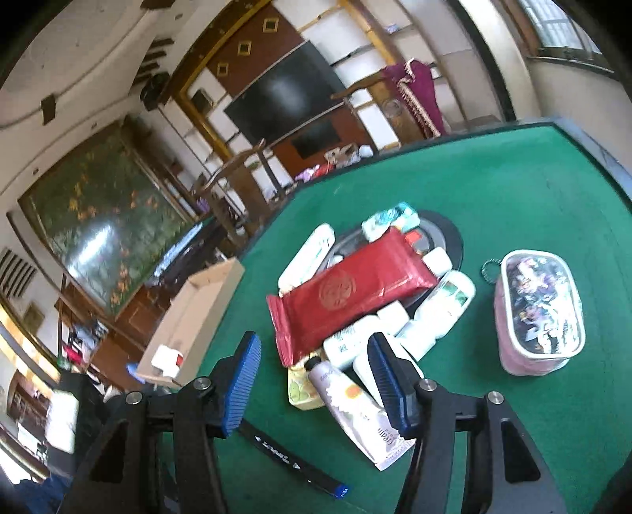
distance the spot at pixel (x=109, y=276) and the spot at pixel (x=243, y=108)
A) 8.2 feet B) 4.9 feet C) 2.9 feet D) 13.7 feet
A) 8.2 feet
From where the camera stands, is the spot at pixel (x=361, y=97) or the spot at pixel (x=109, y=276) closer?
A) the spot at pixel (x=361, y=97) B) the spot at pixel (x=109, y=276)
A) the spot at pixel (x=361, y=97)
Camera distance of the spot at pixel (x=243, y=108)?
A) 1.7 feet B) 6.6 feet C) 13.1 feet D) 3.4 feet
B) 6.6 feet
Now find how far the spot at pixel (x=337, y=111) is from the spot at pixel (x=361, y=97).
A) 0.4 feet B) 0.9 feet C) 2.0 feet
B) 0.9 feet
